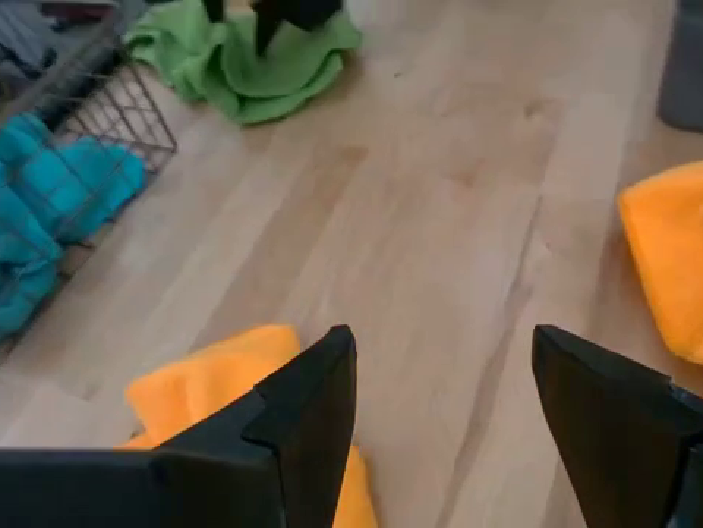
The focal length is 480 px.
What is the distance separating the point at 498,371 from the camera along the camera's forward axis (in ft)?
0.840

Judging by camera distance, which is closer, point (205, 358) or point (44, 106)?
point (205, 358)

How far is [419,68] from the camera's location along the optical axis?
428 mm

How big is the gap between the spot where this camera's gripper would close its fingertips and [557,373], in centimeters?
2.7

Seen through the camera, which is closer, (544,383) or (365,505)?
(544,383)

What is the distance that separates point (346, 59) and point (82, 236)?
0.283 meters

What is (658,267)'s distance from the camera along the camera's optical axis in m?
0.238

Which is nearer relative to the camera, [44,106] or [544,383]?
[544,383]

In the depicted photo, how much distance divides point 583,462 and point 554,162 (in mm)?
291

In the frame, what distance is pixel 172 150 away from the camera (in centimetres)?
44.7

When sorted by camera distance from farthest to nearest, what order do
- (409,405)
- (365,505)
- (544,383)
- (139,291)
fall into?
(139,291) → (409,405) → (365,505) → (544,383)

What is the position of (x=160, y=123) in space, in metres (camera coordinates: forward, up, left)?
(0.477, 0.135, 0.183)

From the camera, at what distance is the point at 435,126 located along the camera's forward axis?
37.9 centimetres

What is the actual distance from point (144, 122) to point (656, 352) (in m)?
0.476

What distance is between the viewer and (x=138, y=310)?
351 millimetres

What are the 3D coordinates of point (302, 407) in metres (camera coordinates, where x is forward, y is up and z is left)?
(0.068, -0.020, 0.007)

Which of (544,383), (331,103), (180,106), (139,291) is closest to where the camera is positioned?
(544,383)

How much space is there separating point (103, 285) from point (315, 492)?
350mm

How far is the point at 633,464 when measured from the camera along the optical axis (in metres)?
0.064

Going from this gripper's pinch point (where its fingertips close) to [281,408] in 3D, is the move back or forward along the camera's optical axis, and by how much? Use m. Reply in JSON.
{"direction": "back", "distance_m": 0.039}

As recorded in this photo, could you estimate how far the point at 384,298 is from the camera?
302mm

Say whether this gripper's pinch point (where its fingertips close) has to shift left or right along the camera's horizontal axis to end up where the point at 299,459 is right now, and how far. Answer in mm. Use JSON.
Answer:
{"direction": "left", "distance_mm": 28}

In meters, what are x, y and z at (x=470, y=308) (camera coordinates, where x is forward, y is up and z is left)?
(0.282, -0.027, -0.073)

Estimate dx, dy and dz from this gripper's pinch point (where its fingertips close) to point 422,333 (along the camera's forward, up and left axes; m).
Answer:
(0.174, -0.022, -0.022)

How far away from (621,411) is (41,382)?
14.62 inches

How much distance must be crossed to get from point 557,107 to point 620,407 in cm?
34.5

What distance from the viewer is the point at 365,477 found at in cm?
23.4
